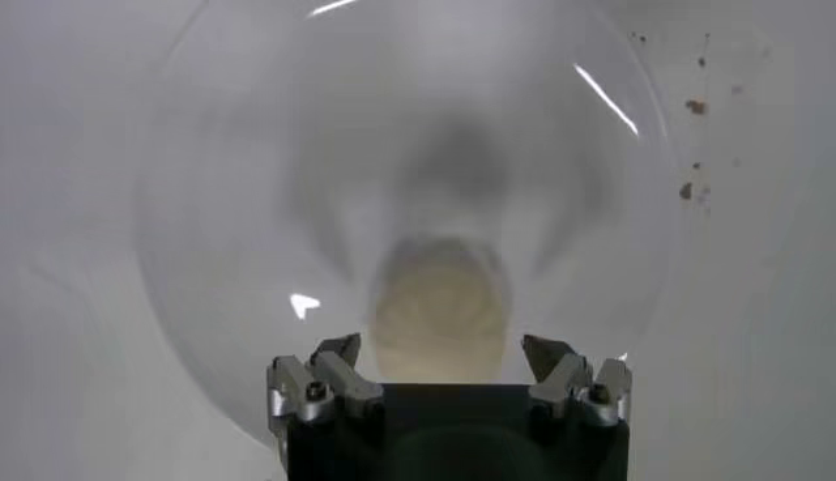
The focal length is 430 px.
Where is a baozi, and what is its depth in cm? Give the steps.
Position in the image: (439, 314)
Opposite edges: (375, 309), (508, 309)
Span in the image = 508 − 375 = 133 px
True span ≈ 8.5 cm
Distance = focal length × true span ÷ span in the image = 430 × 8.5 ÷ 133 = 27.5 cm
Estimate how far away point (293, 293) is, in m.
0.258
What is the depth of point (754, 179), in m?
0.292
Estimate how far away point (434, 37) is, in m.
0.254
